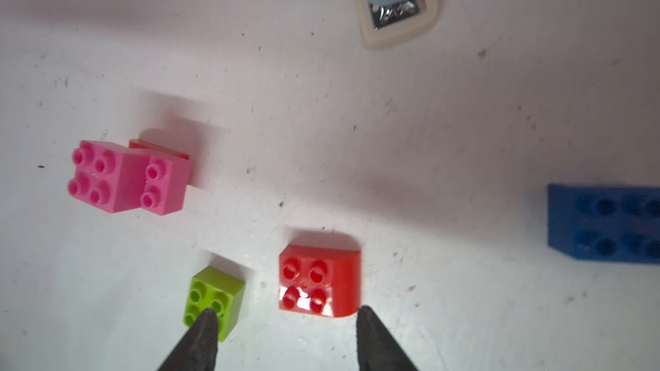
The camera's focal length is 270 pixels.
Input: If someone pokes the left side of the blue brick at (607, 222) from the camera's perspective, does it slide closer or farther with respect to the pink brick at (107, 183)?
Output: farther
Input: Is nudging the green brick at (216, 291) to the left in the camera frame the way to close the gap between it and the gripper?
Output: no
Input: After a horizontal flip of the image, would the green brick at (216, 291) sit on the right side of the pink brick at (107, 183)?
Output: no
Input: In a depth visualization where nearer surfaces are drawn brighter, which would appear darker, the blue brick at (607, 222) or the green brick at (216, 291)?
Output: the green brick
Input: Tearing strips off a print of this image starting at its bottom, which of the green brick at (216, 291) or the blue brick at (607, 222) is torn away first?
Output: the green brick
